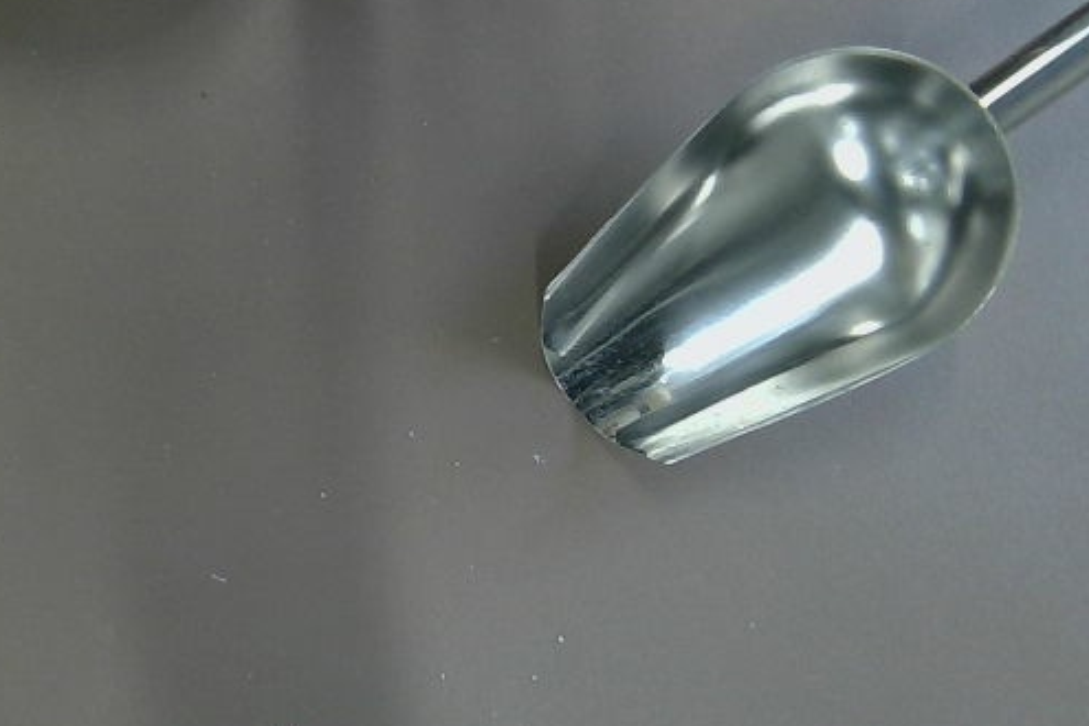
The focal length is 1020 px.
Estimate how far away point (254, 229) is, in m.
0.35
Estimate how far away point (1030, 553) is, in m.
0.34
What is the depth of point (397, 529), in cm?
35.2
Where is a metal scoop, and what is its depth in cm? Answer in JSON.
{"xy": [826, 234], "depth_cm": 31.7}
